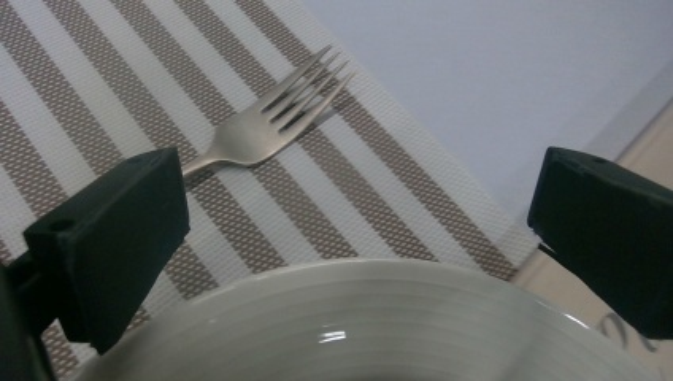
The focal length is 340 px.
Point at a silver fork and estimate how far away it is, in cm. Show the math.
Pixel: (265, 127)
Edge pixels: (253, 103), (285, 146)
Span in pixels = sqrt((285 - 253)**2 + (146 - 103)**2) = 54 px
True span ~ 2.3 cm
Depth = focal length * true span / span in pixels = 340 * 2.3 / 54 = 14.5 cm
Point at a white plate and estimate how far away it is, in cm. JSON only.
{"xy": [354, 319], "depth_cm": 9.2}
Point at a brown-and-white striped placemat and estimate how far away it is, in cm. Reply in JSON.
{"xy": [127, 73], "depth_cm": 14.0}
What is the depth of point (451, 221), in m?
0.138
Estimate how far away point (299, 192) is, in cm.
13.3
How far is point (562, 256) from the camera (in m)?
0.078
